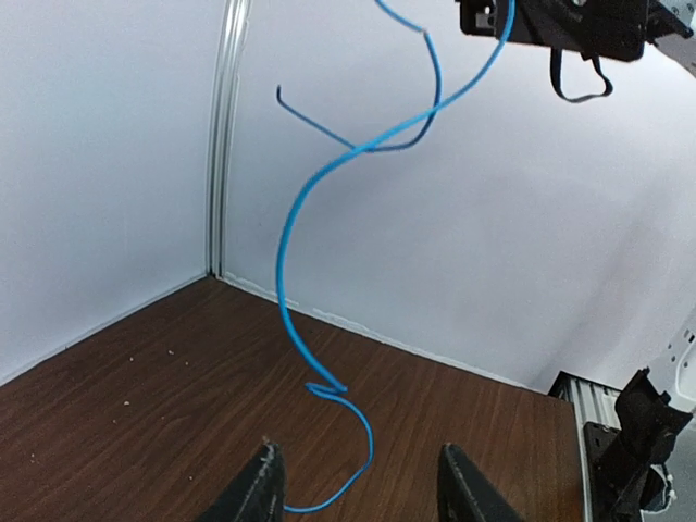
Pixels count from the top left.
- Where along the depth axis is the spot at (274, 206), counting from the camera?
- about 653 millimetres
- Estimate how far from the lens the spot at (569, 140) is.
- about 436 millimetres
- is the spot at (202, 459) closer than 750 millimetres to the camera
Return a boolean.
- true
- Which one is less deep in the scene, the spot at (544, 315) or the spot at (570, 196)?
- the spot at (570, 196)
- At what distance from the camera does the spot at (488, 455) appear?
- about 385 millimetres
- What is the distance between the camera and the spot at (465, 444)?
- about 399 millimetres
- What distance separates the spot at (465, 444) from the spot at (569, 140)?
- about 431 millimetres
